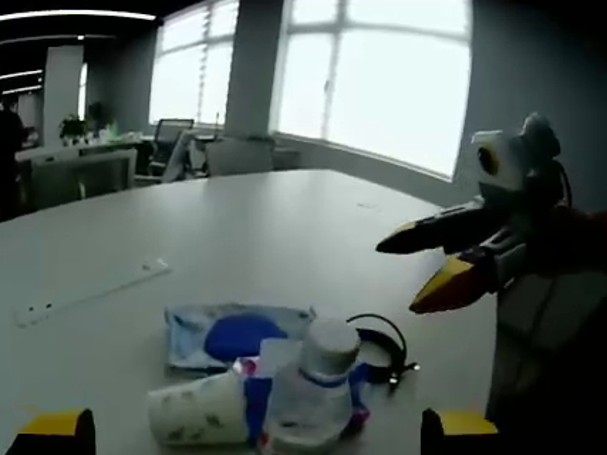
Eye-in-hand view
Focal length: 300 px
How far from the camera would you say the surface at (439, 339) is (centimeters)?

43.7

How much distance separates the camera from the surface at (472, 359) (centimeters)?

39.7

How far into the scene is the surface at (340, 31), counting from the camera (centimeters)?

262.4

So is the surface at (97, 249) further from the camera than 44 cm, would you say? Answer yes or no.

yes

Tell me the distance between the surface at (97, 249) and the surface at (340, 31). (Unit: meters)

3.048

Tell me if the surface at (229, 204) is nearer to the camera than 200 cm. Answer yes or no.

yes

